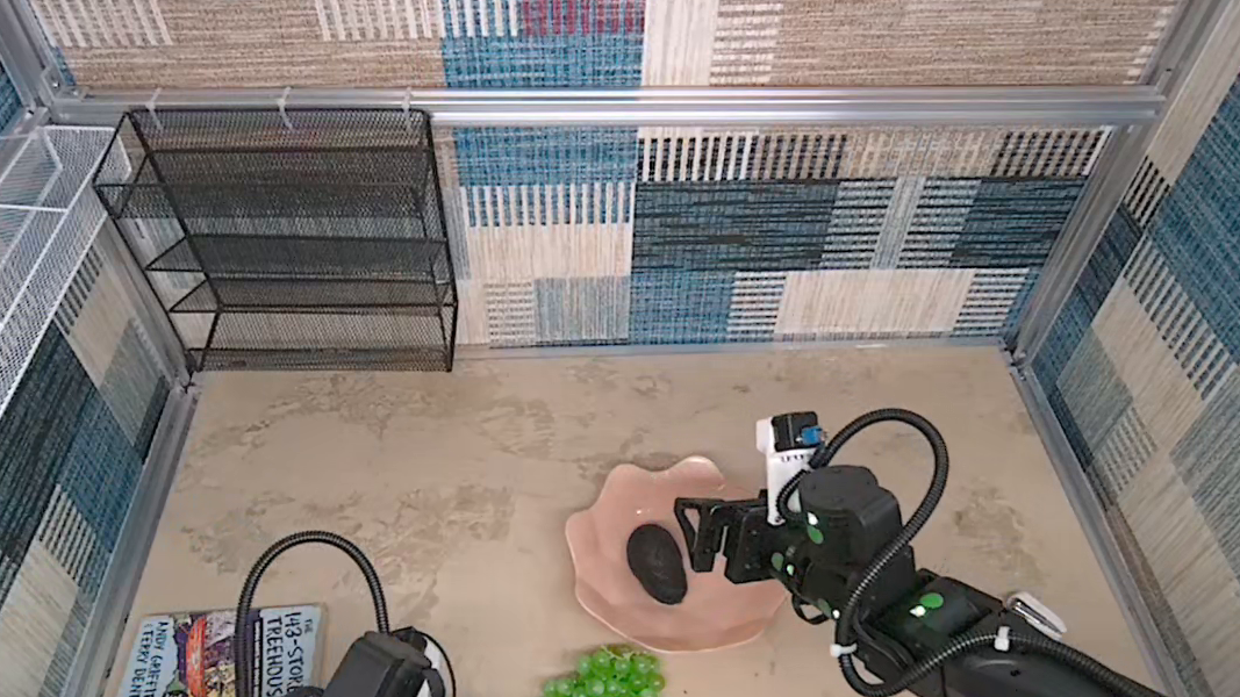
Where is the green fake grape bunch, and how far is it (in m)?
(606, 688), 0.863 m
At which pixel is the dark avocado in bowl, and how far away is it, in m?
(654, 555), 0.948 m
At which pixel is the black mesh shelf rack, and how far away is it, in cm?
(267, 248), 113.8 cm
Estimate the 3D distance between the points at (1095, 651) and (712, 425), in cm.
49.8
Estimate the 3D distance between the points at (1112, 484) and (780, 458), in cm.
60.7
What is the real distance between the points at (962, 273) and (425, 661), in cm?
91.6
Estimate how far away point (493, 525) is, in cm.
105.3
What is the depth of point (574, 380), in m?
1.201
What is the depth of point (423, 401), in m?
1.182
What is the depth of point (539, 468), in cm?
111.6
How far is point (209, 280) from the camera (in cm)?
114.1
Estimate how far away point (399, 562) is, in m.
1.022
